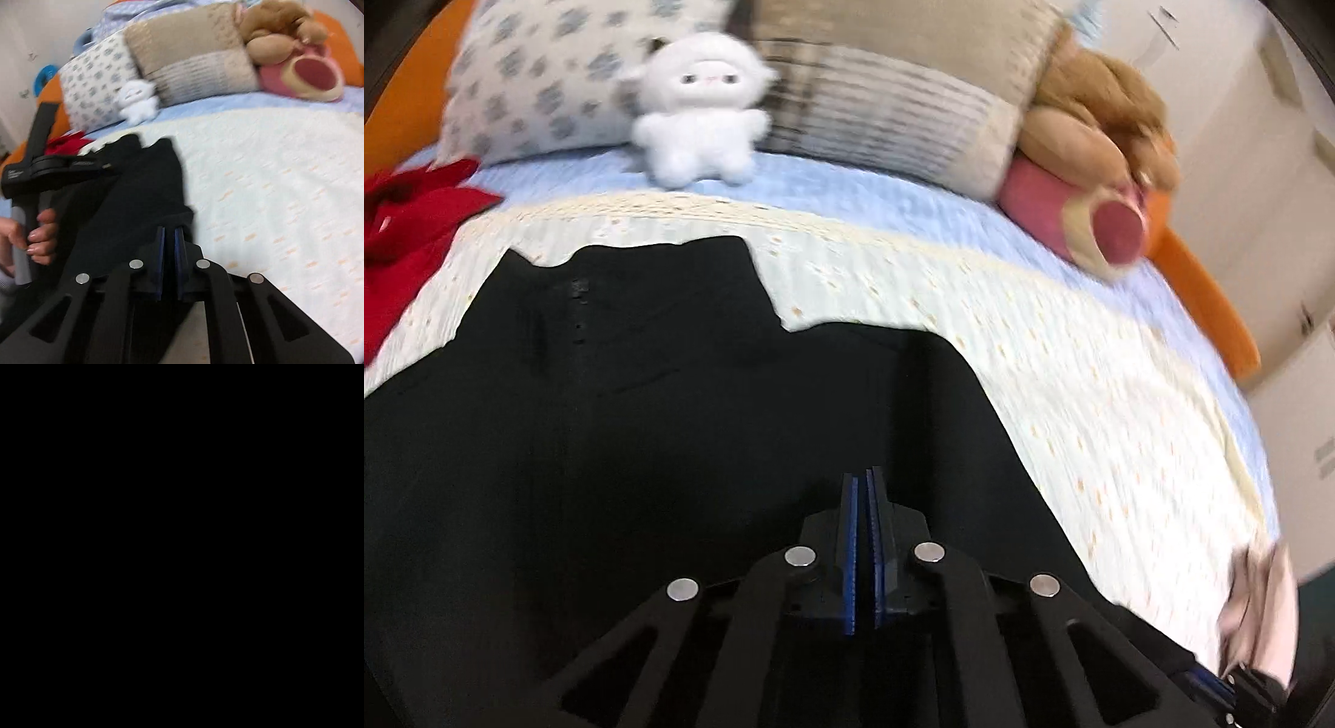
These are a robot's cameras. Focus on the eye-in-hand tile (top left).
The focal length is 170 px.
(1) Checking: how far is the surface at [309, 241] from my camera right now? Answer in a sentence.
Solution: The surface at [309, 241] is at a depth of 5.4 inches.
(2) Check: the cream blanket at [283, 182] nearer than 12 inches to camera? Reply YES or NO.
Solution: YES
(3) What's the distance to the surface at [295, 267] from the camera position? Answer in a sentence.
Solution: Judging by eye, the surface at [295, 267] is 5.0 inches from the camera.
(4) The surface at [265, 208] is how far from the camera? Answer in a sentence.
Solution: Measured from the camera, the surface at [265, 208] is 7.3 inches away.
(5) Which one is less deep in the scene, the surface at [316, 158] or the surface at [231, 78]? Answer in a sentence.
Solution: Between the surface at [316, 158] and the surface at [231, 78], the lens is nearest to the surface at [316, 158].
